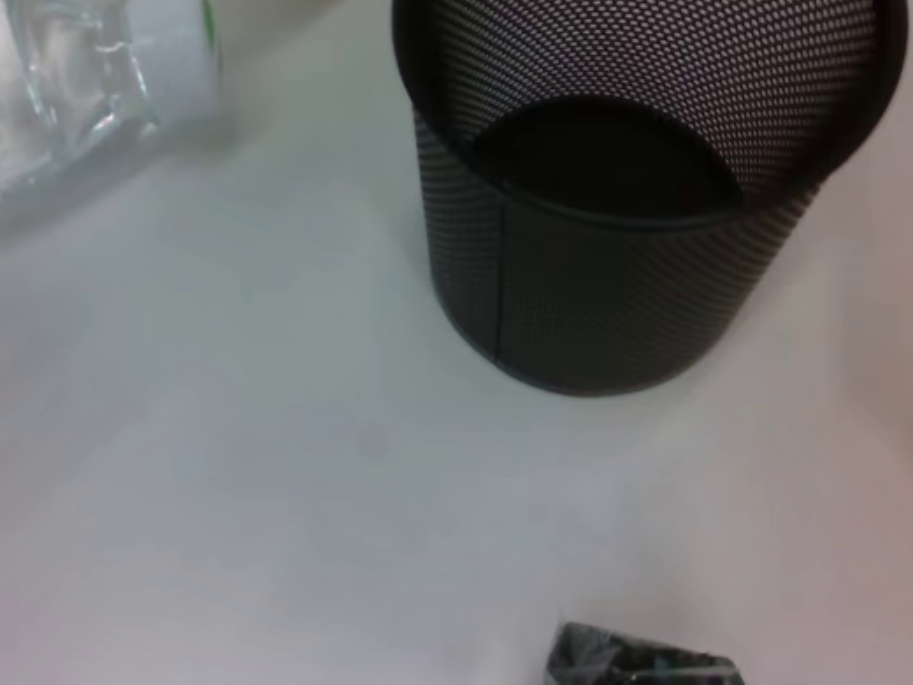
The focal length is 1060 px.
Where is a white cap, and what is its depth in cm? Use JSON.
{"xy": [174, 39], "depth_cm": 25.1}
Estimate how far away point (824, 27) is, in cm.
19.2
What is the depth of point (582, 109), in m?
0.276
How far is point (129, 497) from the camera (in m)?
0.251
